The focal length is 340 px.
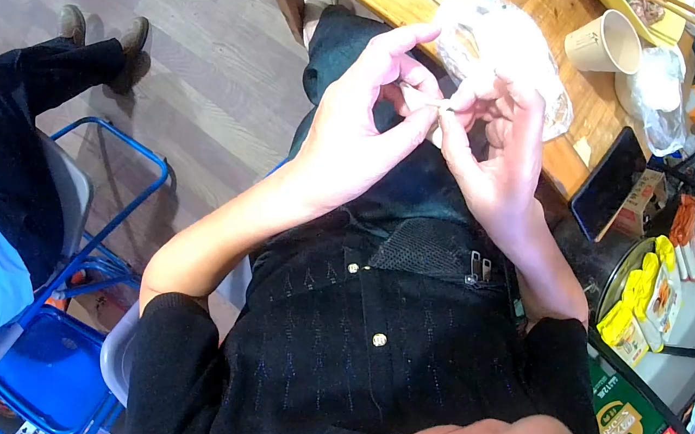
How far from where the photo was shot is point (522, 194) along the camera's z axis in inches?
8.32

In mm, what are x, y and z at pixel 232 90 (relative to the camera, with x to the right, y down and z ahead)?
(-344, -387, 924)

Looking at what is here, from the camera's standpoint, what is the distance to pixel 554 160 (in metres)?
0.353

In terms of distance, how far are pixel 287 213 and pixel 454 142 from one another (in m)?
0.131

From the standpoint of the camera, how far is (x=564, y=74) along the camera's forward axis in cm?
32.6

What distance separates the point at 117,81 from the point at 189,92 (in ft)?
0.944

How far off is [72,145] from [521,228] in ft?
4.469

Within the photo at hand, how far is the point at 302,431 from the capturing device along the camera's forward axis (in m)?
0.188

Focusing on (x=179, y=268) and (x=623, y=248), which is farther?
(x=623, y=248)

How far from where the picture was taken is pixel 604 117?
0.336 metres

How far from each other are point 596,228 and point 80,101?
149.0 cm

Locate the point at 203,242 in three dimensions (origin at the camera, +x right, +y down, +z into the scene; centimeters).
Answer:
(-12.8, 2.2, 27.8)

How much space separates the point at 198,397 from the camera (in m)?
0.202

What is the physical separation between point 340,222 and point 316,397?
0.240 metres

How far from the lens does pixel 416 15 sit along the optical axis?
31.0cm

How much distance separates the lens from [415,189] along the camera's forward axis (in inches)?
15.31

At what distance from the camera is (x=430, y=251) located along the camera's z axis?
1.156 ft

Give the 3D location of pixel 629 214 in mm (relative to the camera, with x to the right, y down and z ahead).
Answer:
(898, -11, 777)

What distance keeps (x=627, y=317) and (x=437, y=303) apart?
803 mm
